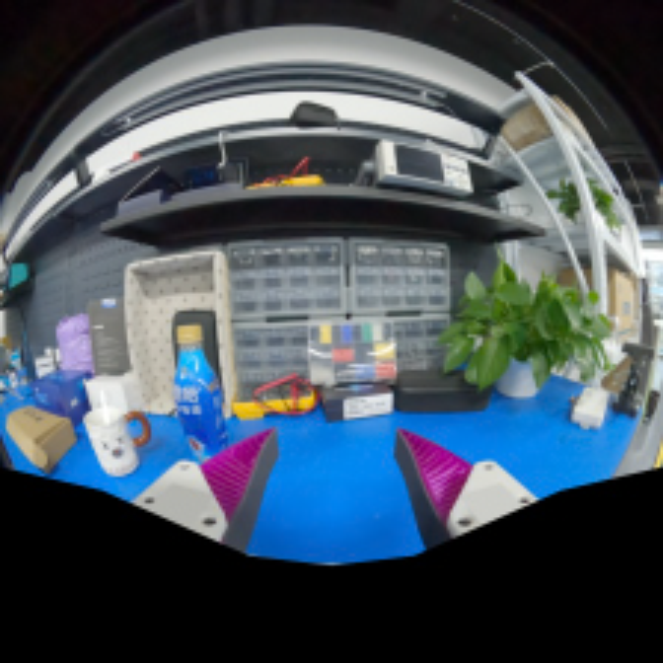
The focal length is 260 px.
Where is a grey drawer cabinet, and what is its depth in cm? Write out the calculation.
Pixel: (335, 291)
Edges: (287, 241), (287, 315)
Apparent span = 315 − 241 = 74 px
True span ≈ 17.4 cm
Distance = focal length × true span ÷ apparent span = 260 × 17.4 ÷ 74 = 61.1 cm
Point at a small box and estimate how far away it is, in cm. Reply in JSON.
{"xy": [353, 362], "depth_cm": 56.2}
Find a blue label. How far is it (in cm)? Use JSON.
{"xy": [196, 395], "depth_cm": 24.4}
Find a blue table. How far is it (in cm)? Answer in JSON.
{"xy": [332, 475], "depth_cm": 31.9}
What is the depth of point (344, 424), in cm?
47.6
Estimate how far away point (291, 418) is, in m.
0.508
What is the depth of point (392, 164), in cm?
39.8
